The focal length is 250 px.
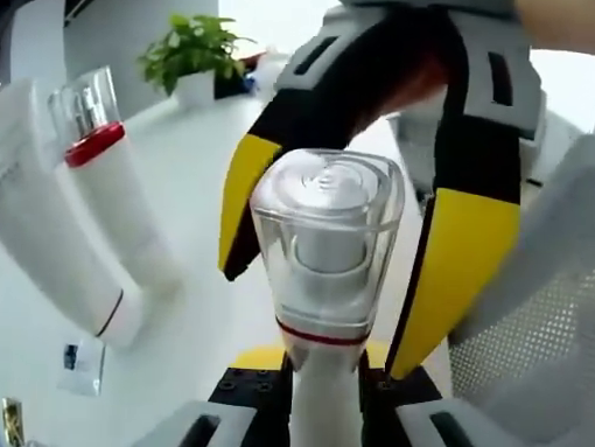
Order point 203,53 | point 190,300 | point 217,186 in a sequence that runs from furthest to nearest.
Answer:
point 203,53 → point 217,186 → point 190,300

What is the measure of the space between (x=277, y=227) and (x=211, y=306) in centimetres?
13.8

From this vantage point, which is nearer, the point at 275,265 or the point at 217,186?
the point at 275,265

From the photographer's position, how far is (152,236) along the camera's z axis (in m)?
0.151

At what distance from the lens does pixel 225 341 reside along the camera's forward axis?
0.472 ft

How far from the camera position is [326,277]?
0.056 metres

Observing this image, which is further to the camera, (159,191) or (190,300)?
(159,191)

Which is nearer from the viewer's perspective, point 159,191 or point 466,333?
point 466,333

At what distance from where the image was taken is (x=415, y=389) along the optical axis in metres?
0.061

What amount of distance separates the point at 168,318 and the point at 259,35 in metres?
2.273

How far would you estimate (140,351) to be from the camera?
0.134 metres

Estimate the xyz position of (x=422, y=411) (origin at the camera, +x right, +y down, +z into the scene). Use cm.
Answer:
(3.5, 5.3, 4.8)

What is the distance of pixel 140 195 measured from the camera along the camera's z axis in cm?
13.8

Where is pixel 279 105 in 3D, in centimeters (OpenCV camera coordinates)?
(-0.7, -4.2, 8.1)

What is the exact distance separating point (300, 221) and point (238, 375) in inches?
2.72

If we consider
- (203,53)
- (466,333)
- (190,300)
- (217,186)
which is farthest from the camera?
(203,53)

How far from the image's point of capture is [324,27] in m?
0.085

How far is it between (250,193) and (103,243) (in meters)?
0.268

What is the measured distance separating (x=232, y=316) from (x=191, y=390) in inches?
2.36

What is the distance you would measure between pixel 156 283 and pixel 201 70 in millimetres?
749

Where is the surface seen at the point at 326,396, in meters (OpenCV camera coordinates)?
(0.014, 0.096, 0.113)

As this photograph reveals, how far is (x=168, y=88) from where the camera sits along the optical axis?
607 millimetres

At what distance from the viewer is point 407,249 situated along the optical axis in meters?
0.196
